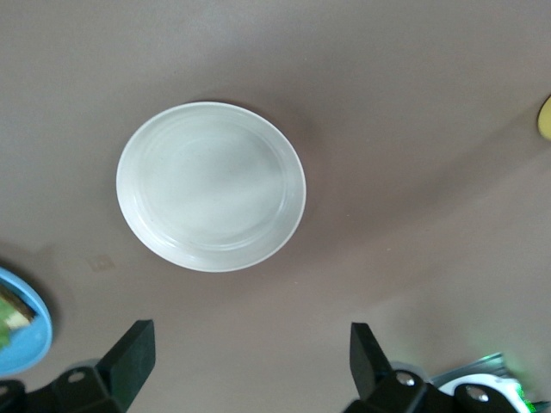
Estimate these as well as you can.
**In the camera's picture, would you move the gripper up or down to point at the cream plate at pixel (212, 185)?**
up

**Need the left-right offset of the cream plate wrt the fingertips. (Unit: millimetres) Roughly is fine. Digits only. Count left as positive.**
60

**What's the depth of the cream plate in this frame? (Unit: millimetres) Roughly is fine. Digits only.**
369

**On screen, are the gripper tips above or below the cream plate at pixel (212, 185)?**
below

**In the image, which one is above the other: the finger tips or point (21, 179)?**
point (21, 179)

